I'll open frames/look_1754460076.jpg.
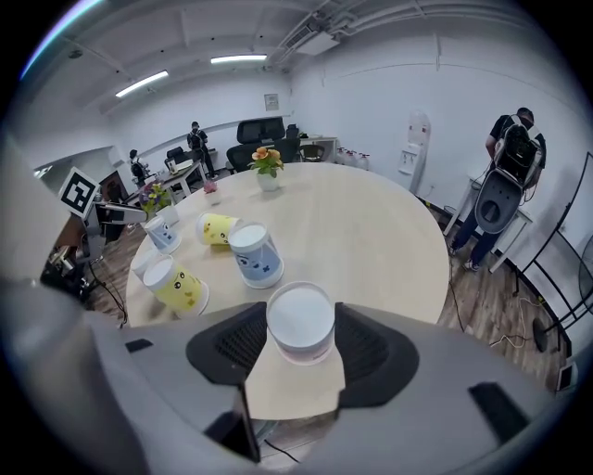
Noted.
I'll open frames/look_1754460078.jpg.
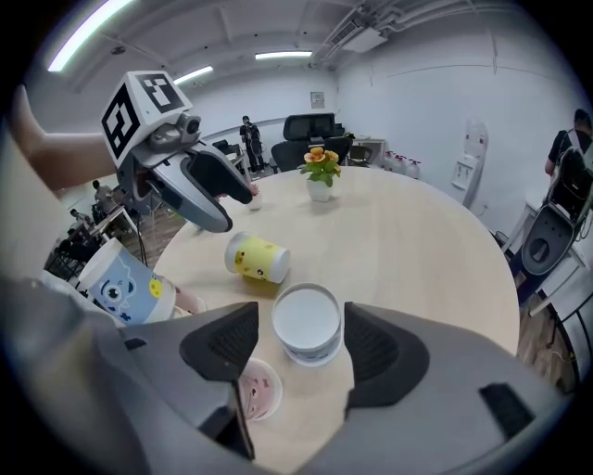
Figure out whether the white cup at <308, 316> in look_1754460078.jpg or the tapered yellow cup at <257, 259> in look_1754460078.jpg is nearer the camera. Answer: the white cup
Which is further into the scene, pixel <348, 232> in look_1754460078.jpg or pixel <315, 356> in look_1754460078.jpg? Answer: pixel <348, 232> in look_1754460078.jpg
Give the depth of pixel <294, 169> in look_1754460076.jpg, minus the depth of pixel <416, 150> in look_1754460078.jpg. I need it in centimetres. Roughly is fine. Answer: -105 centimetres
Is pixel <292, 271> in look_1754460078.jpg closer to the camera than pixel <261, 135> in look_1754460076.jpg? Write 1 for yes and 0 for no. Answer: 1
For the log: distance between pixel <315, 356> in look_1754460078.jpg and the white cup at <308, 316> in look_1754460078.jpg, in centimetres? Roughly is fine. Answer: 4 centimetres
